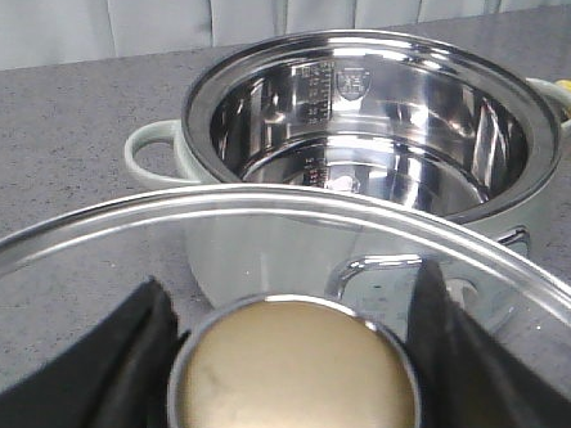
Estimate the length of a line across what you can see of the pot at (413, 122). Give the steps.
Real size ≈ 22.6 cm
Opposite edges: (190, 95), (557, 160)
Apparent size = √((557 - 190)² + (160 - 95)²) = 373 px
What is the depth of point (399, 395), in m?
0.10
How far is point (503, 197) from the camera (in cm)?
33.2
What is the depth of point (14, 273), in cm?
17.0
